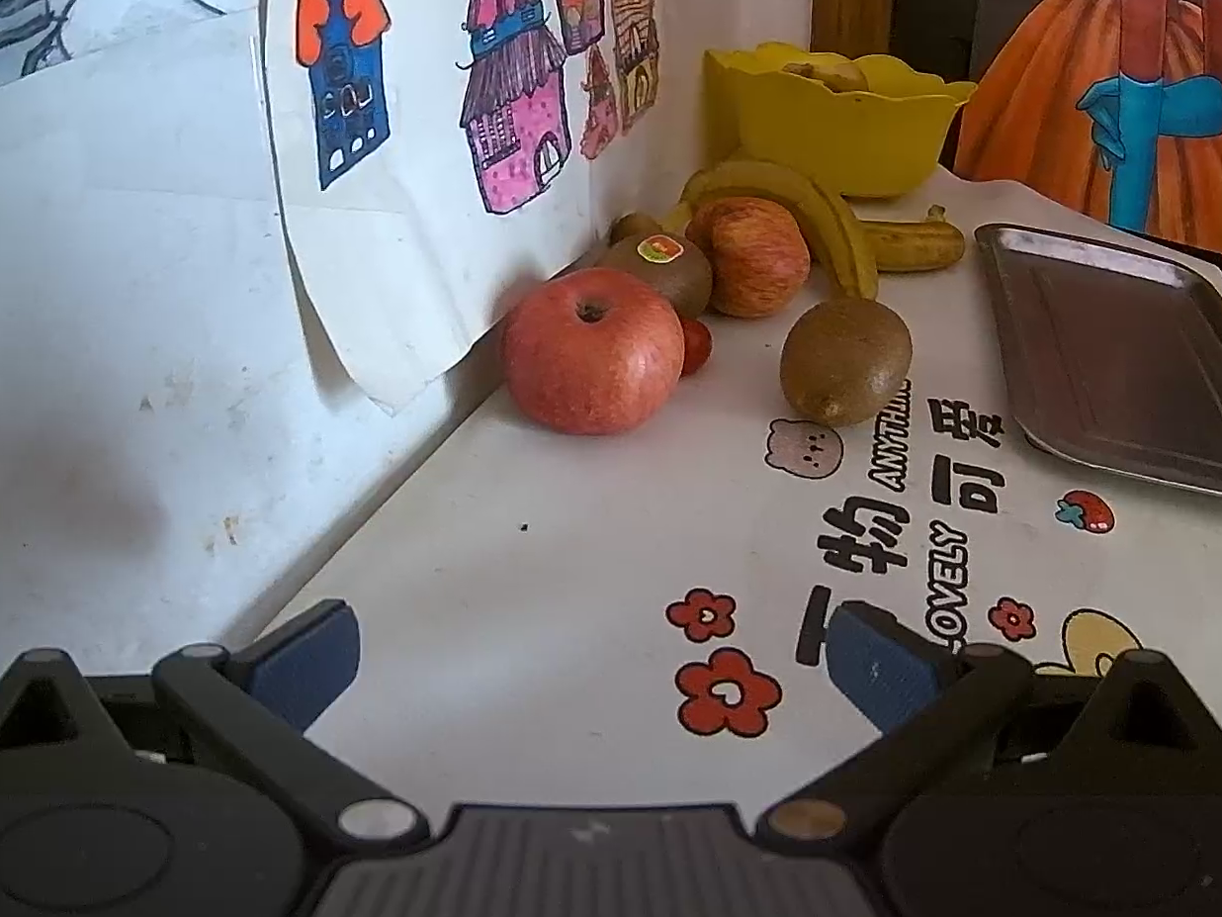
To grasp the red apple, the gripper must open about 73 mm.
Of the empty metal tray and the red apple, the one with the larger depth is the empty metal tray.
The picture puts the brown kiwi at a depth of 286 mm.
